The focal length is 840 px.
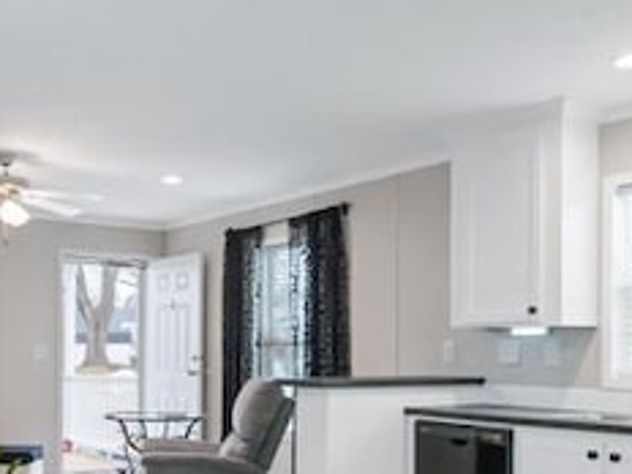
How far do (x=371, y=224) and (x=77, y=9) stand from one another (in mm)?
3094

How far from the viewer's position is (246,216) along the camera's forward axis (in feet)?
23.2

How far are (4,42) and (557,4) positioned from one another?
83.9 inches

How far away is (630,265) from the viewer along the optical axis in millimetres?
4490

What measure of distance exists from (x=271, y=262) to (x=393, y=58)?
10.4 ft

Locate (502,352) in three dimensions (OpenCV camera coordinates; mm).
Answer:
(1055, 683, 4926)

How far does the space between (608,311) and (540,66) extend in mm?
1331

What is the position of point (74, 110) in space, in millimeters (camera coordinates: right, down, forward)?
(-1268, -647, 4411)

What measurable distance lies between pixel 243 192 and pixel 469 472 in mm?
3197

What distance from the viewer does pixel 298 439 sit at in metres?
4.42

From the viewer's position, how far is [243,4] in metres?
3.22

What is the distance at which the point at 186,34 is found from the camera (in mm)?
3475

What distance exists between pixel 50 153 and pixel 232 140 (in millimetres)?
1193

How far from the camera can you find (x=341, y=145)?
530 centimetres

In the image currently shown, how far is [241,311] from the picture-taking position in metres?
6.86

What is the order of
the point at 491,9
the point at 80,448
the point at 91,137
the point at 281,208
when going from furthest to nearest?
1. the point at 80,448
2. the point at 281,208
3. the point at 91,137
4. the point at 491,9

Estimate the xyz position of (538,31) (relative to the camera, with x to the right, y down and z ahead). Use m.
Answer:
(0.84, -0.78, 3.55)

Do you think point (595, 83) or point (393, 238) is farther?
point (393, 238)

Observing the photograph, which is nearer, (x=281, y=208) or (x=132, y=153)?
(x=132, y=153)

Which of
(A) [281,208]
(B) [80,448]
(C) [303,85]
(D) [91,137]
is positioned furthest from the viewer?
(B) [80,448]

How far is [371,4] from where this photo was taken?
3261mm

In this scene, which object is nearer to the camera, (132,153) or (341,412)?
(341,412)

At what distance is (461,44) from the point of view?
3684 mm
